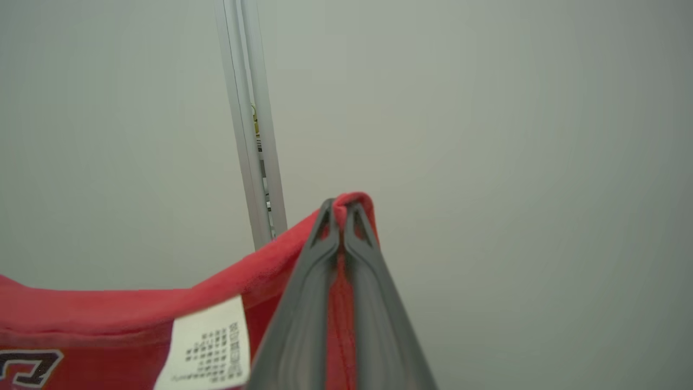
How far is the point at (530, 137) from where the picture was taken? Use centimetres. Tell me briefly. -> Roughly 50.8 centimetres.
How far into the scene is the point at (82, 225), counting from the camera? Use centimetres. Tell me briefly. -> Looks like 58.7 centimetres.
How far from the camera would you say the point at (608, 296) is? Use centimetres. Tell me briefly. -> Roughly 55.7 centimetres from the viewpoint.
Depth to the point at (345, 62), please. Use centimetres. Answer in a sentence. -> The point at (345, 62) sits about 50.2 centimetres away.
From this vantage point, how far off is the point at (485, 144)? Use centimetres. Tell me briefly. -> 51.6 centimetres.
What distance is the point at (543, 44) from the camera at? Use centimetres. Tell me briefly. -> Close to 47.8 centimetres.
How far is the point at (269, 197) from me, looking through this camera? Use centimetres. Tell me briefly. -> Roughly 56.3 centimetres.
